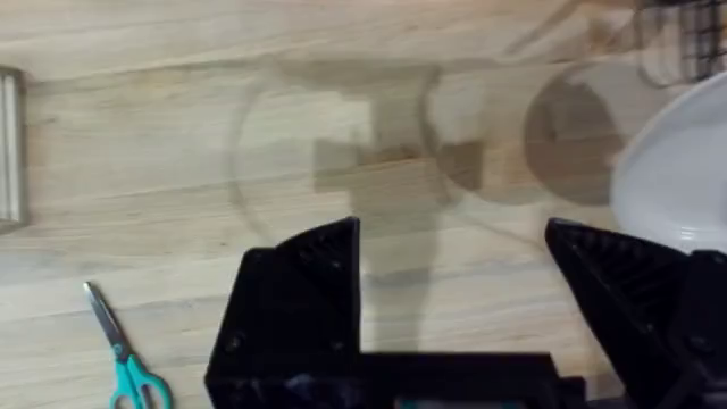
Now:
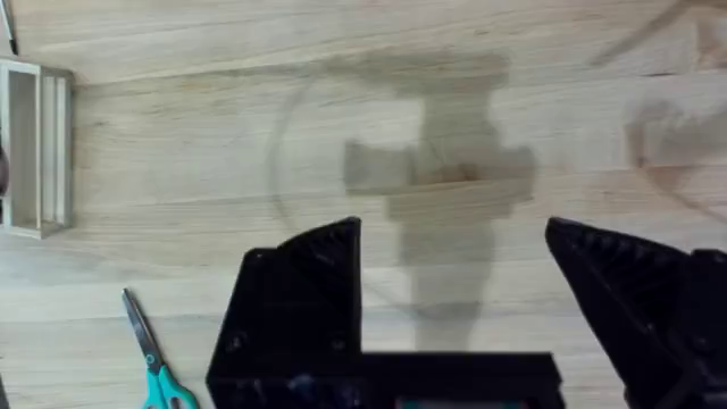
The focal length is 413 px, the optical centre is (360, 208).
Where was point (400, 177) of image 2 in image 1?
[350, 160]
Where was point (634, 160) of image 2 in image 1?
[546, 135]
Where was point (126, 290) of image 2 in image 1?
[89, 283]
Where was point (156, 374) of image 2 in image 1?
[124, 363]
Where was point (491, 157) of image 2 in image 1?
[427, 137]
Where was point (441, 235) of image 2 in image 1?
[388, 210]
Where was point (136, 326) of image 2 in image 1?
[102, 319]
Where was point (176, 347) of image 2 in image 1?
[143, 335]
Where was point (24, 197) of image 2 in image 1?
out of view
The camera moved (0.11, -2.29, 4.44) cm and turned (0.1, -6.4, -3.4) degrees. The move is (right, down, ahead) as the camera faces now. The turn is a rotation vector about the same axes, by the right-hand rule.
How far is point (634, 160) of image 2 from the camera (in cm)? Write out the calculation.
Match in image 1: (546, 135)
Lens distortion: small
Without the rotation = (546, 135) rotated by (-0.1, 6.4, 3.4) degrees = (609, 145)
Shift in x = 609 - 634 = -25 px
Pixels from centre = 609 - 360 = 249 px
Depth = (focal length × move right - pixels from centre × move ahead) / shift = (413 × 0.11 - 249 × 4.44) / (-25) = (45.43 - 1105.56) / (-25) = -1060.13 / (-25) = 42.4 cm
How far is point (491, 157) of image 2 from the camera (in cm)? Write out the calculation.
Match in image 1: (427, 137)
Lens distortion: small
Without the rotation = (427, 137) rotated by (-0.1, 6.4, 3.4) degrees = (480, 142)
Shift in y = 142 - 157 = -15 px
Pixels from centre = 142 - 208 = -66 px
Depth = (focal length × move down - pixels from centre × move ahead) / shift = (413 × (-2.29) - (-66) × 4.44) / (-15) = (-945.77 - (-293.04)) / (-15) = -652.73 / (-15) = 43.5 cm
